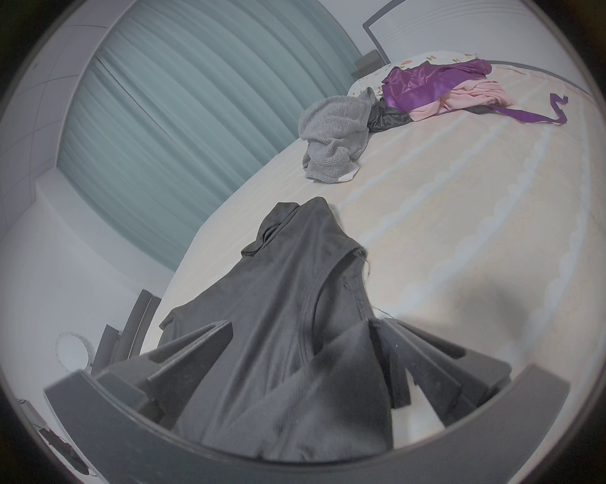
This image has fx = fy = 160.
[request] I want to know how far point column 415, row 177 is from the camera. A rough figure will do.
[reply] 7 inches from the camera.
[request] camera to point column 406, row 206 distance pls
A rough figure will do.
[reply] Maybe 6 inches.
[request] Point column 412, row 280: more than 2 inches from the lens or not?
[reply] yes
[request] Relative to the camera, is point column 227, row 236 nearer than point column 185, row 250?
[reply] yes
